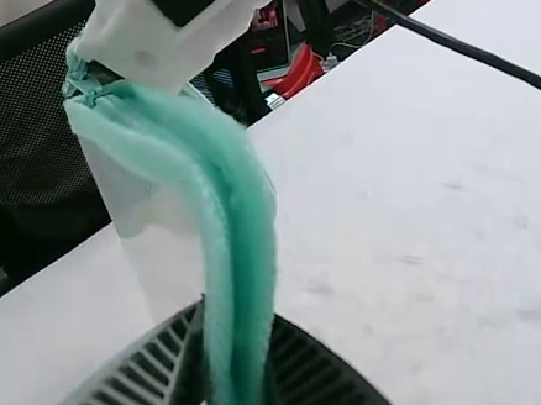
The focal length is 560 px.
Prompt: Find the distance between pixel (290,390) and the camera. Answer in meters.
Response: 0.10 m.

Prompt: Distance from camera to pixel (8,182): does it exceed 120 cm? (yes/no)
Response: No.

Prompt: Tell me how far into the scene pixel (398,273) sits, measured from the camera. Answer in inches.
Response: 14 in.

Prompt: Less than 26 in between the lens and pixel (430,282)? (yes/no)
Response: Yes.

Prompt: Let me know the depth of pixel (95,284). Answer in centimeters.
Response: 47 cm.

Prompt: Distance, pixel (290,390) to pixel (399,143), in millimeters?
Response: 378 mm.

